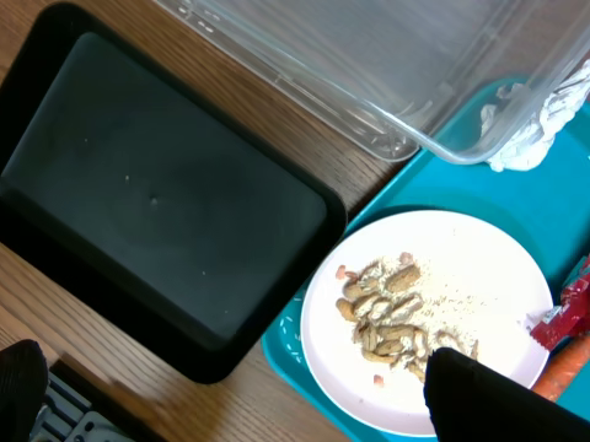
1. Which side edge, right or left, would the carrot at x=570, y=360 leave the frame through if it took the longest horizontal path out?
left
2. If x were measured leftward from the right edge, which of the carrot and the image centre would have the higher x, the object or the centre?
the centre
